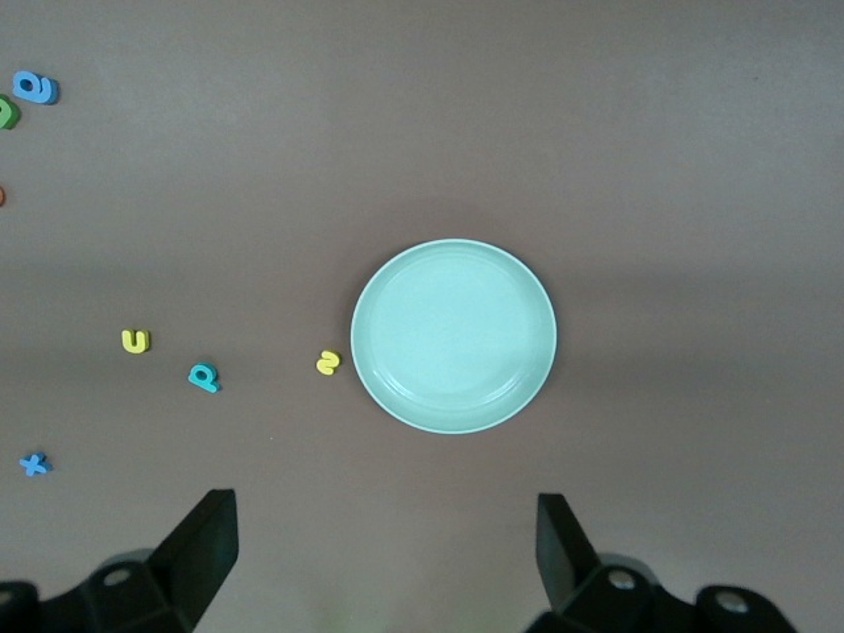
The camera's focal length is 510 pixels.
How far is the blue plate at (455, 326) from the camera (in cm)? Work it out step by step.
Physical span ≈ 19.8 cm
Edges: (351, 336), (555, 336)
Span in the image = 555 - 351 = 204 px
Distance = focal length * physical span / span in the image = 510 * 19.8 / 204 = 49.5 cm
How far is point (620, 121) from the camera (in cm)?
45.3
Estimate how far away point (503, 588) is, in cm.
60.7
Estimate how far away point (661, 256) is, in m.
0.488
